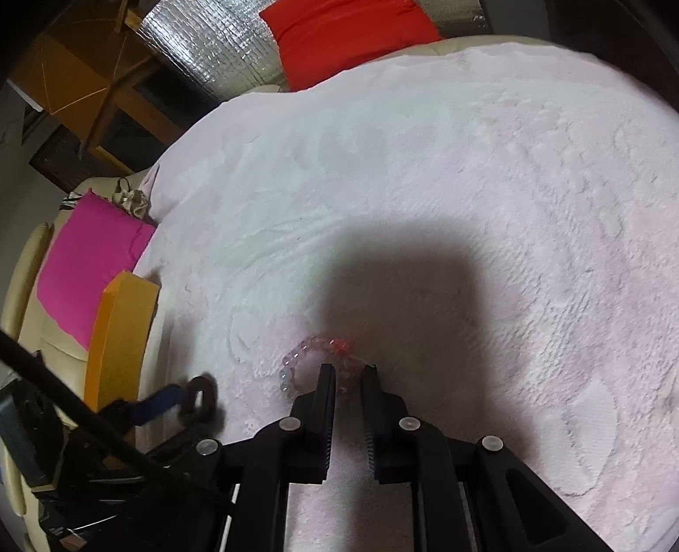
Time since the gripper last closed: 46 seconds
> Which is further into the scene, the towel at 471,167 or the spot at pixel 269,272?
The spot at pixel 269,272.
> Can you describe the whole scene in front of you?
My black gripper is over a surface covered with a pale pinkish-white cloth, with a ring of beads lying near its jaw tips. Around the edge are a red cushion, a pink cushion, a yellow-orange box-like object and some shiny silver material. Brown wooden furniture shows in the upper left.
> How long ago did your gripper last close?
46 seconds ago
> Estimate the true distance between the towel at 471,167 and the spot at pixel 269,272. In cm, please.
~15.9 cm.
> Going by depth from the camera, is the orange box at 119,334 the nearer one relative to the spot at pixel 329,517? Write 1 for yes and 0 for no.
0
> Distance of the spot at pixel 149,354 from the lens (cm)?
~27.2 cm.
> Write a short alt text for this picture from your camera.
A black gripper reaches toward a beaded bracelet on a pale, textured cloth.
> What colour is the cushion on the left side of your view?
Bright pink
